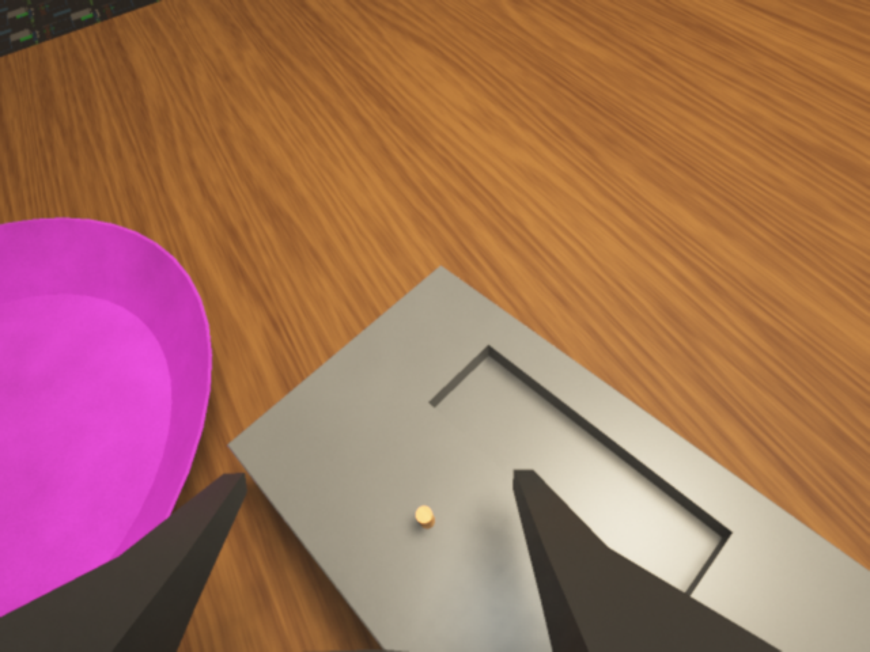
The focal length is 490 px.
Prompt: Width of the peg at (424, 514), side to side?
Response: 0.5 cm

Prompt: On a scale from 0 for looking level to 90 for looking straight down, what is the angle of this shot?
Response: 57°

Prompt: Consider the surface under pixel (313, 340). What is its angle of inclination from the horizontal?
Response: 0°

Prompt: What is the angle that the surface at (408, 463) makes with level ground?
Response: 0°

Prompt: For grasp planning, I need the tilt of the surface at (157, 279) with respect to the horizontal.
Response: 41°

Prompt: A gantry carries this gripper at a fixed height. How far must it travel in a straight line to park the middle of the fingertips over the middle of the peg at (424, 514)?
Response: 1.0 cm

